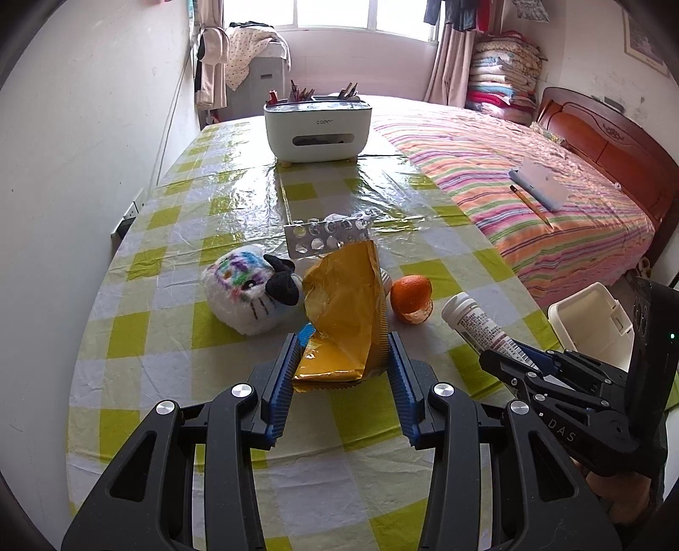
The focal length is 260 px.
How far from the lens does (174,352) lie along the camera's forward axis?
20.3 centimetres

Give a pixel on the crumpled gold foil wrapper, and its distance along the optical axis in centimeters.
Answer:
(346,313), 11.3 centimeters

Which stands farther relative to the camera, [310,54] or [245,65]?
[310,54]

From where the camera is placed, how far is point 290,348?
0.11 meters

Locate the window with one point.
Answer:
[331, 15]

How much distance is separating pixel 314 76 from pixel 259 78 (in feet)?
2.58

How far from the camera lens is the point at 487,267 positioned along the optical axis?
300 mm

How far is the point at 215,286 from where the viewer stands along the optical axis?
20.3 cm

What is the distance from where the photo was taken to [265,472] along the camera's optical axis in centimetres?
14.4

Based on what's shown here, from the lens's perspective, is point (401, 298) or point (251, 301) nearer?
point (251, 301)

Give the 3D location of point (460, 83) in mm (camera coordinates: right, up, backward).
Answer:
(1261, 2055, -1973)

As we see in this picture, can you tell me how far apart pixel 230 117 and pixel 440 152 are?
1783mm

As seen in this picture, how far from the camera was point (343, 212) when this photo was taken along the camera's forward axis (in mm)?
363

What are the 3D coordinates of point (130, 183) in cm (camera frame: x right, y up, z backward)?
(-65.5, 29.5, -57.8)

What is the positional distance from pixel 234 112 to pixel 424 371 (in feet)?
7.16

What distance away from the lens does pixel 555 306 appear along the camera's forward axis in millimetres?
243

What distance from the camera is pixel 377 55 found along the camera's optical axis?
1928 mm

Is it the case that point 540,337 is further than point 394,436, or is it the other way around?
point 540,337

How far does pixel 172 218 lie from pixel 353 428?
39.1 centimetres
